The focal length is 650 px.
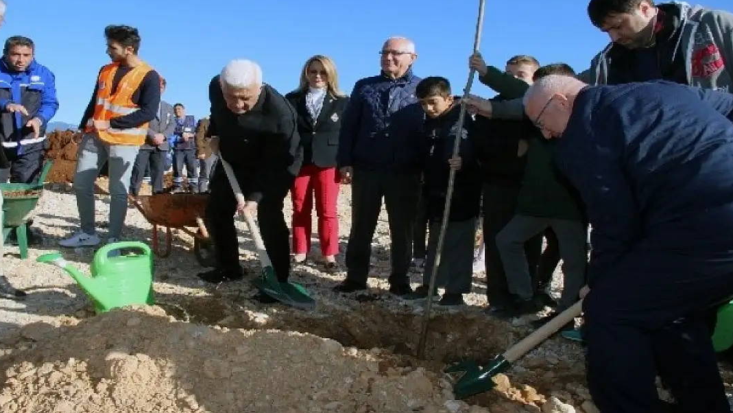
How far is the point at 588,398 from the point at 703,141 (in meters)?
1.50

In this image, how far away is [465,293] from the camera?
4962 mm

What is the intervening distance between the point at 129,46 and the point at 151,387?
3774 mm

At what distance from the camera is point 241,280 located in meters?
5.35

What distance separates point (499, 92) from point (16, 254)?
14.3 ft

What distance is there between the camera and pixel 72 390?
9.27 ft

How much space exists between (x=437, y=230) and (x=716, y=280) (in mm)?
2579

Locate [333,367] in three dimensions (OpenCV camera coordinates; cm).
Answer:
(-16, 77, 309)

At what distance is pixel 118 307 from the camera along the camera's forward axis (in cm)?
367

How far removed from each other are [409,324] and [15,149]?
13.4 feet

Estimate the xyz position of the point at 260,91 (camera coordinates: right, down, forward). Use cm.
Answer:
(-74, -81, 454)

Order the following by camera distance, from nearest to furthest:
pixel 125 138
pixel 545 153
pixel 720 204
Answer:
1. pixel 720 204
2. pixel 545 153
3. pixel 125 138

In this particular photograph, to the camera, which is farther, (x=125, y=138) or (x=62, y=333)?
(x=125, y=138)

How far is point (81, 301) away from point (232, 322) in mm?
1153

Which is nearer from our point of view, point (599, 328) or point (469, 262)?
point (599, 328)

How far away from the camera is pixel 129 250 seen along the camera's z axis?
6321 mm

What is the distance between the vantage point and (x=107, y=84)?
5792mm

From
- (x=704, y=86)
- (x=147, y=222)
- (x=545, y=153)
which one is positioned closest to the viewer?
(x=704, y=86)

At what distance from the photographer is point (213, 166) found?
205 inches

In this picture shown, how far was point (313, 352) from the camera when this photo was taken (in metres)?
3.16

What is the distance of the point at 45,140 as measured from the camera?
21.4 ft

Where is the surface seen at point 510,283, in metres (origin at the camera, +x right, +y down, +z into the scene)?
(1.00, 0.54, 4.51)

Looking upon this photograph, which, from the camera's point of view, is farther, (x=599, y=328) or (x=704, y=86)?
(x=704, y=86)
